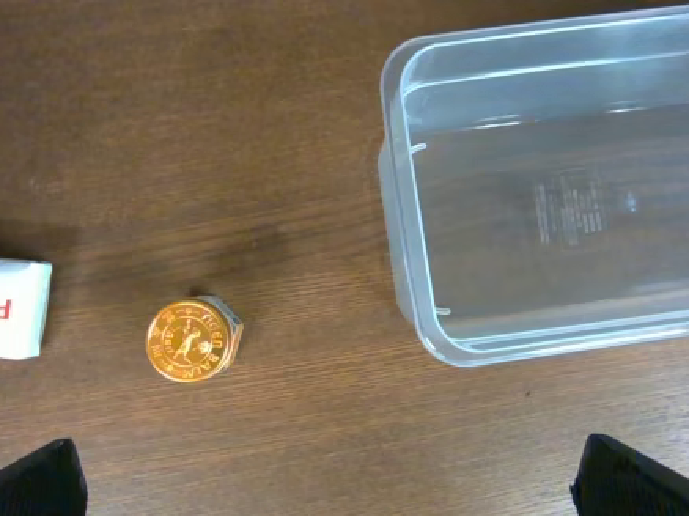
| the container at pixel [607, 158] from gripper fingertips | 29cm |
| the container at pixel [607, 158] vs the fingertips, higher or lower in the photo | higher |
